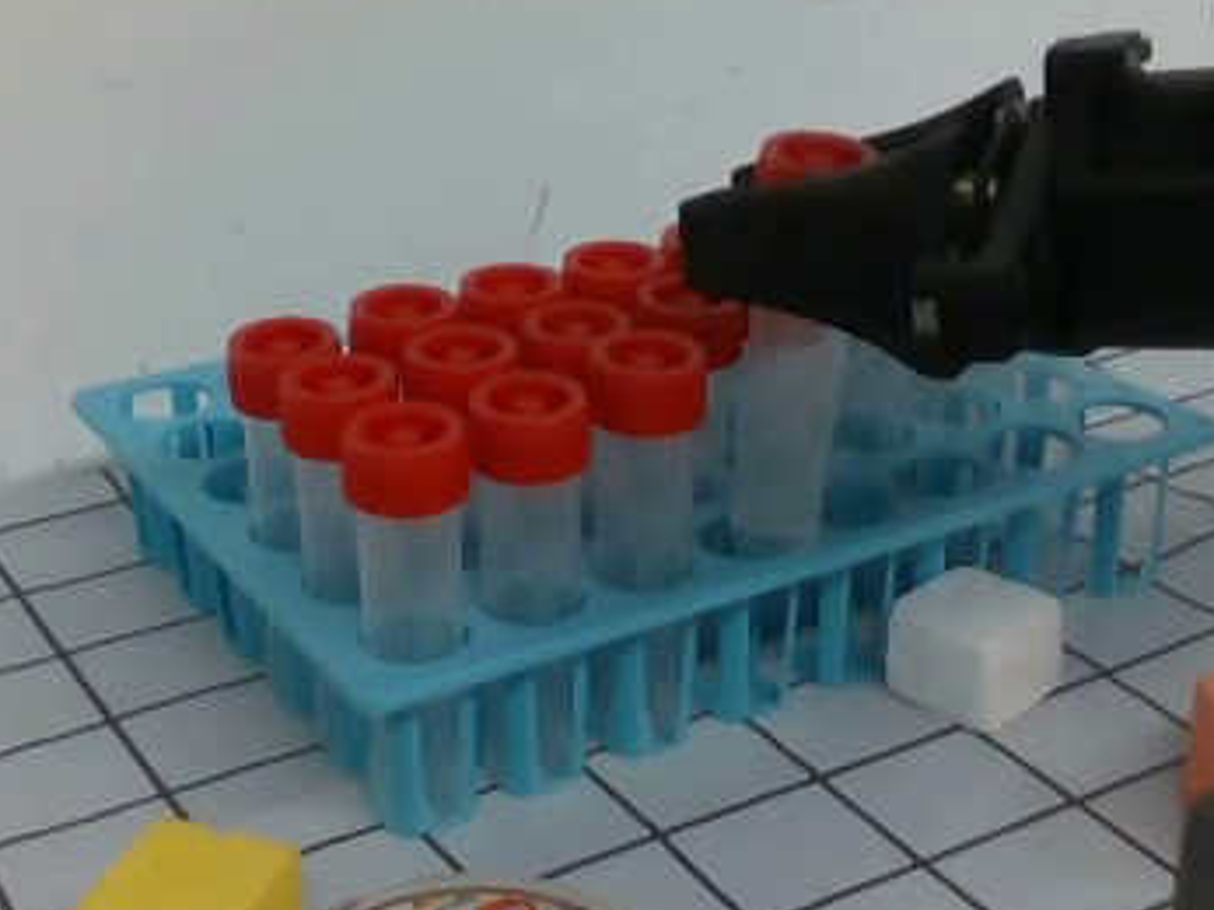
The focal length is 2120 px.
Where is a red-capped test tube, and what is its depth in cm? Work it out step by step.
Pixel: (327, 390)
Opposite edges: (339, 355), (339, 600)
Size in pixels = 600 − 355 = 245 px
Real size ≈ 6.2 cm
Distance from the camera = focal length × real size ÷ size in pixels = 2120 × 6.2 ÷ 245 = 53.6 cm
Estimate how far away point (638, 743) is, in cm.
56.3
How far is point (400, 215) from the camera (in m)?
0.774
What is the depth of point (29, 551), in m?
0.683
